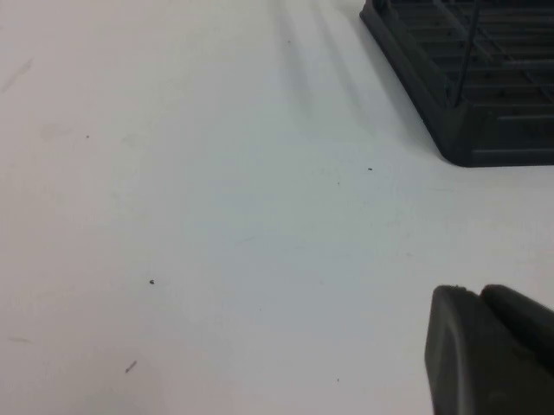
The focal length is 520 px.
Prompt: Please report the distance between the lens and the spot at pixel <442, 388>.
Response: 0.106 meters

Prompt: Distance of the spot at pixel <534, 401> from the lens?
Response: 0.075 meters

Prompt: What distance separates the spot at pixel <518, 125> from the camera?
Response: 0.396 meters

Prompt: So how far away from us is the spot at pixel <510, 318> in this picture?
Response: 0.099 meters

Prompt: nearer the camera? the spot at pixel <488, 308> or the spot at pixel <517, 252>
Response: the spot at pixel <488, 308>

Prompt: distance from the spot at pixel <518, 125> to the spot at pixel <484, 208>?
Response: 0.080 meters

Prompt: how far away is the spot at pixel <484, 208> from the camera in this shot
Response: 0.363 meters

Prompt: Based on this photo, what's the distance between the spot at pixel <534, 401> and the spot at pixel <488, 308>?
Response: 0.030 meters

